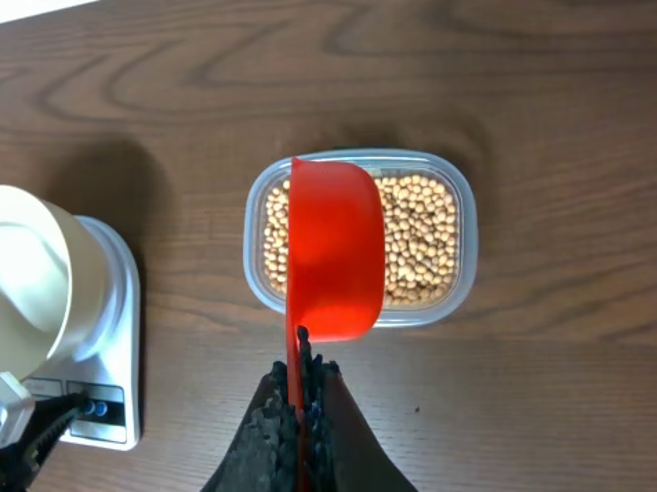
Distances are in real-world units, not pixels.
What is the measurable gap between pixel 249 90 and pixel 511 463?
38.3cm

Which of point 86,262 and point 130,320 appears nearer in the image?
point 86,262

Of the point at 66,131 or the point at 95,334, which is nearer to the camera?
the point at 95,334

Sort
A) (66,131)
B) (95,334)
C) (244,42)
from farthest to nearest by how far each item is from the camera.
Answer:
(66,131) > (244,42) > (95,334)

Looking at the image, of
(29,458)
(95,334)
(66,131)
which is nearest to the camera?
(29,458)

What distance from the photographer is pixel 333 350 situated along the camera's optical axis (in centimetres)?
38.4

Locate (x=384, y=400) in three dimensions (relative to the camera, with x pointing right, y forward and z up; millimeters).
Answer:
(45, 372, -126)

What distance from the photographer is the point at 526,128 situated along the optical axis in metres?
0.364

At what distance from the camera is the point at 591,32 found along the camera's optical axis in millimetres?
359

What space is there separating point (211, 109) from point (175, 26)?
0.101 metres

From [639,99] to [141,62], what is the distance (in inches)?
17.35

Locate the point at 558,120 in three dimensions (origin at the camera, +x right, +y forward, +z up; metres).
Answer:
(0.176, 0.360, 0.097)

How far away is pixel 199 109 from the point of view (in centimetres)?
42.6

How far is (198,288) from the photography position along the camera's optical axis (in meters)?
0.414

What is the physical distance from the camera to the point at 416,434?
0.365 meters

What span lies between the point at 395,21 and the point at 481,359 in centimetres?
29.1

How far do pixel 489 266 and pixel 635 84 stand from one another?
0.559 feet

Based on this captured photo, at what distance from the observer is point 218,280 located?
1.344 feet

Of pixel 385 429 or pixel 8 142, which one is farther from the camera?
pixel 8 142

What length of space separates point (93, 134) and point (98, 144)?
0.045ft

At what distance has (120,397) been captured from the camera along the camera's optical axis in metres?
0.402

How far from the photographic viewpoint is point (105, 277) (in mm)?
380

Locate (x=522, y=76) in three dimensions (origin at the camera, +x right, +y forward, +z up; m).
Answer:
(0.152, 0.367, 0.135)
